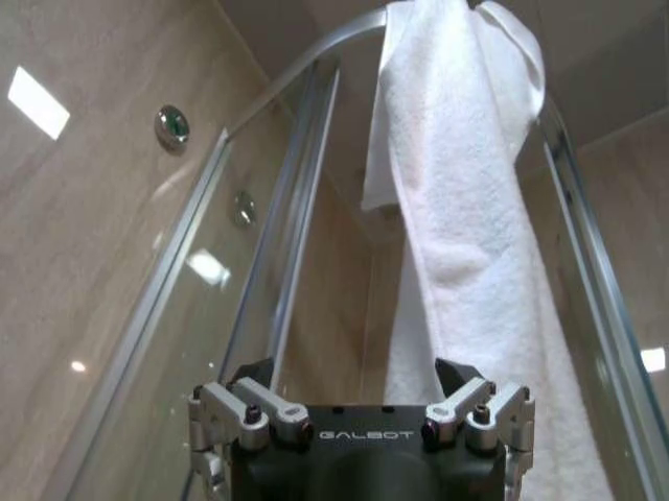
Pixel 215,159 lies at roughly 100.1 centimeters from the camera.
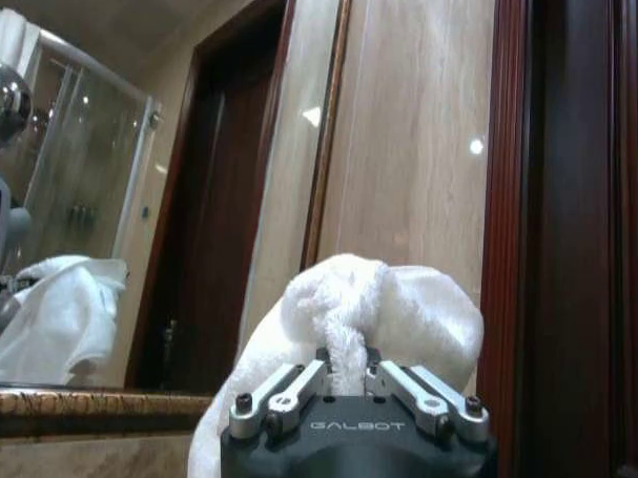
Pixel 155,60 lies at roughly 210.6 centimeters from the camera.
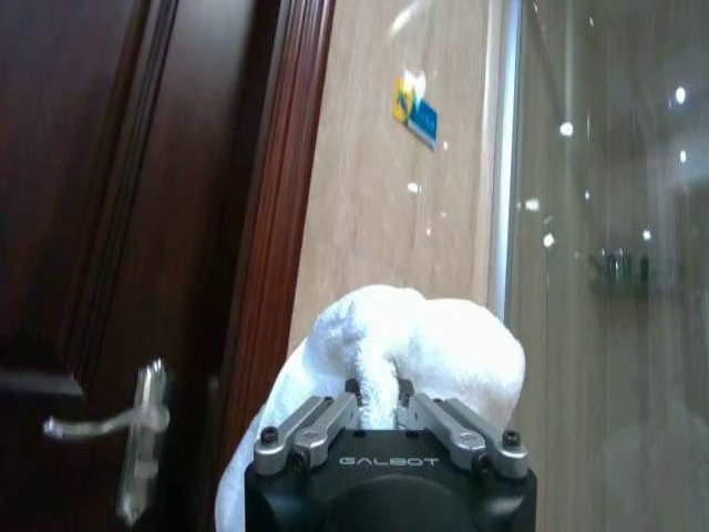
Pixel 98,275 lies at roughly 44.1 centimeters from the camera.
